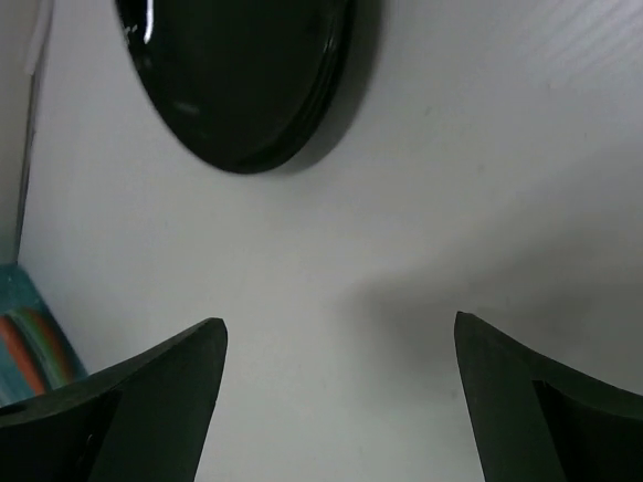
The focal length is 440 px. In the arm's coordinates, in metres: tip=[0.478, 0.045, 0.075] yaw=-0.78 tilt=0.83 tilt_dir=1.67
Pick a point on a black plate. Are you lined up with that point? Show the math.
Black plate: at (239, 74)
Going straight down, the gripper lands at: (415, 281)
Error right in the image ≈ -0.088 m
Error up in the image ≈ 0.082 m
Image right, in the arm's axes = (cos(yaw), sin(yaw)) = (cos(-0.78), sin(-0.78)) = (0.711, -0.703)
Image up, in the arm's axes = (-sin(yaw), cos(yaw)) = (0.703, 0.711)
Move = error right × image right + error up × image up = -0.088 × (0.711, -0.703) + 0.082 × (0.703, 0.711) = (-0.005, 0.120) m
New position = tip + move = (0.478, 0.045) + (-0.005, 0.120) = (0.473, 0.165) m
Distance to move = √((-0.005)² + 0.120²) = 0.120 m
Lined up (within 0.02 m)? 0.120 ≥ 0.02, so no
